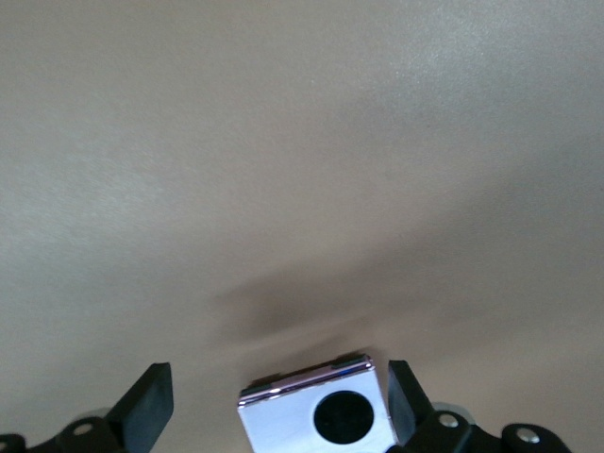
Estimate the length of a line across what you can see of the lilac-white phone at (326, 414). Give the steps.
Actual size ~ 7.3 cm
Endpoints: (248, 437), (381, 399)
Size in the image = sqrt((381 - 248)**2 + (437 - 399)**2) = 138 px
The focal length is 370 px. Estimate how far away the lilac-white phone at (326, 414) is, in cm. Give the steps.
Distance = focal length * actual size / size in the image = 370 * 7.3 / 138 = 19.6 cm
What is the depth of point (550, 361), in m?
0.20
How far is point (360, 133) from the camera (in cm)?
17.6
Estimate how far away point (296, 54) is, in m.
0.17
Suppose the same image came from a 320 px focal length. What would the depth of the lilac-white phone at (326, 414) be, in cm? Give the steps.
Distance = focal length * actual size / size in the image = 320 * 7.3 / 138 = 16.9 cm
